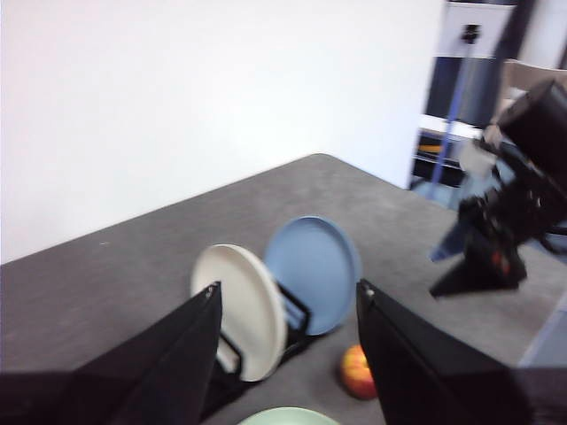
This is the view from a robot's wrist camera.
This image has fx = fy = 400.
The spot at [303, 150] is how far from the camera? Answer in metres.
1.241 metres
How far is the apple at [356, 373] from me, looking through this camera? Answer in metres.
0.565 metres
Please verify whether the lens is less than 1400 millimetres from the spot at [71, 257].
Yes
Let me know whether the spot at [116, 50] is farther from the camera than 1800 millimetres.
No
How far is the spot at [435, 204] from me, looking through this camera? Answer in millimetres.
1052 millimetres
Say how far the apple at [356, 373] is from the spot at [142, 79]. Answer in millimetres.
681 millimetres
